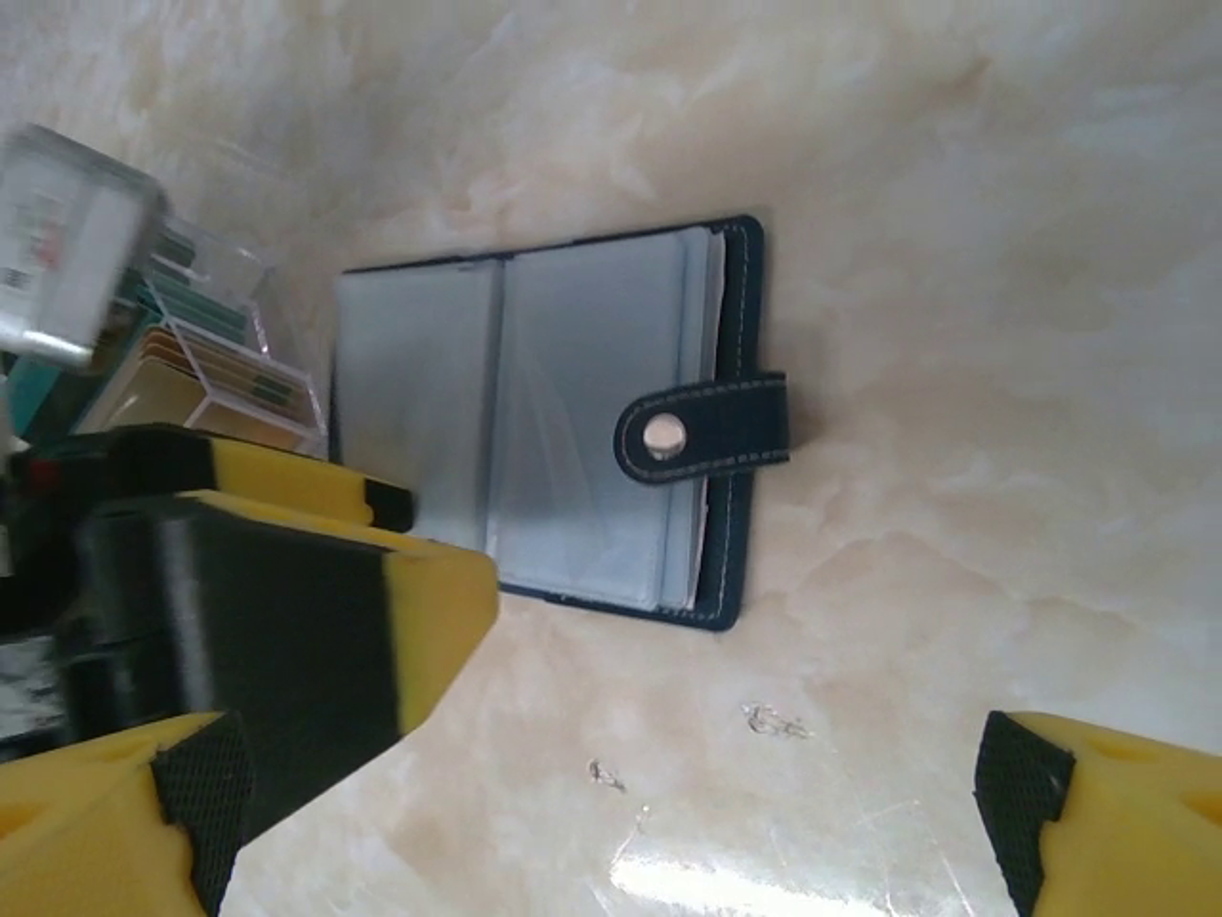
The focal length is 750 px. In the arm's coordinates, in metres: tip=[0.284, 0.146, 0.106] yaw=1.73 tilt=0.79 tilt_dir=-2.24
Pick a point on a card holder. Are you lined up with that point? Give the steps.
Card holder: pixel (503, 383)
Where the gripper would land if lowered vertically: (846, 654)
Offset right in the image ≈ -0.096 m
Offset up in the image ≈ 0.073 m
Image right, in the arm's axes = (cos(yaw), sin(yaw)) = (cos(1.73), sin(1.73)) = (-0.159, 0.987)
Image up, in the arm's axes = (-sin(yaw), cos(yaw)) = (-0.987, -0.159)
Move = offset right × image right + offset up × image up = -0.096 × (-0.159, 0.987) + 0.073 × (-0.987, -0.159) = (-0.057, -0.106) m
Target = tip + move = (0.284, 0.146) + (-0.057, -0.106) = (0.227, 0.040) m
Length of the move = √((-0.057)² + (-0.106)²) = 0.120 m
Lined up (within 0.02 m)? 0.120 ≥ 0.02, so no
